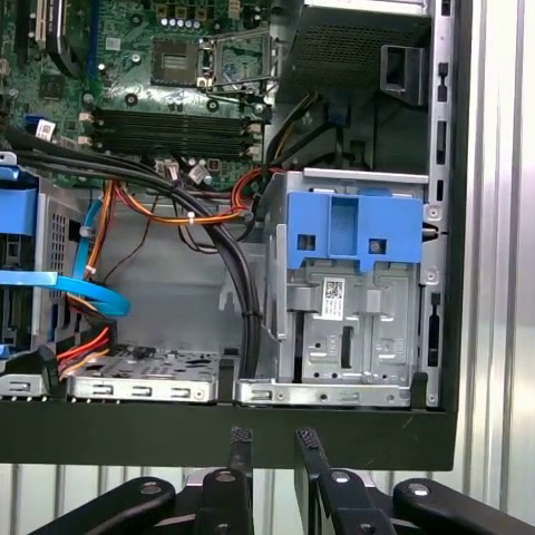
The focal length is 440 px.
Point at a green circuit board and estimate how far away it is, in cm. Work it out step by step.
Pixel: (140, 47)
Edges: (0, 71), (269, 71)
Span in the image = 269 - 0 = 269 px
Actual span: about 24.2 cm
Depth = focal length * actual span / span in the image = 440 * 24.2 / 269 = 39.6 cm
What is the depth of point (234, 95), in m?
0.408
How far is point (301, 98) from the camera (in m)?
0.410
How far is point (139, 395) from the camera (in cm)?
25.1
